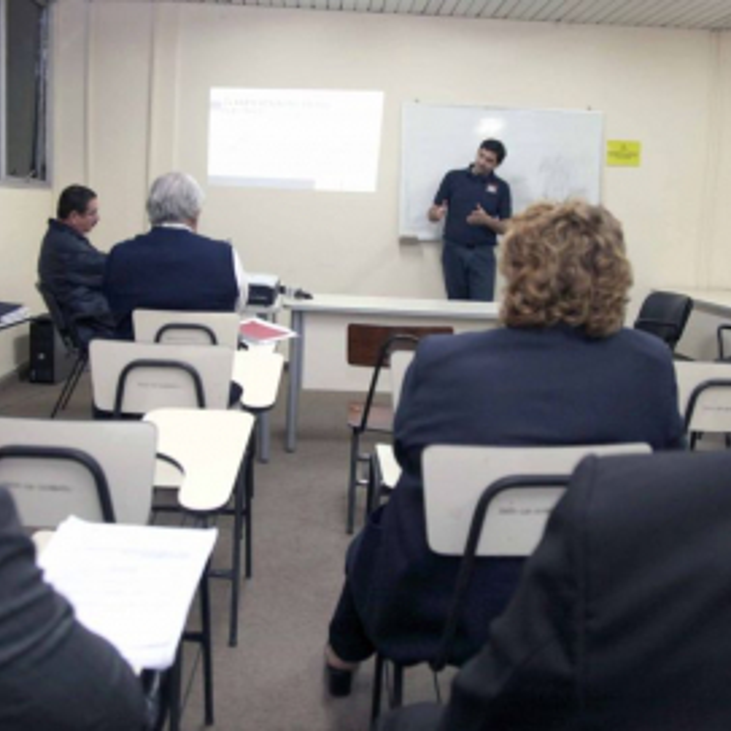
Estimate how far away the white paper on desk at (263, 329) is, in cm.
382.3
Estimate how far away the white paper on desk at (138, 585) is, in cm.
120.1
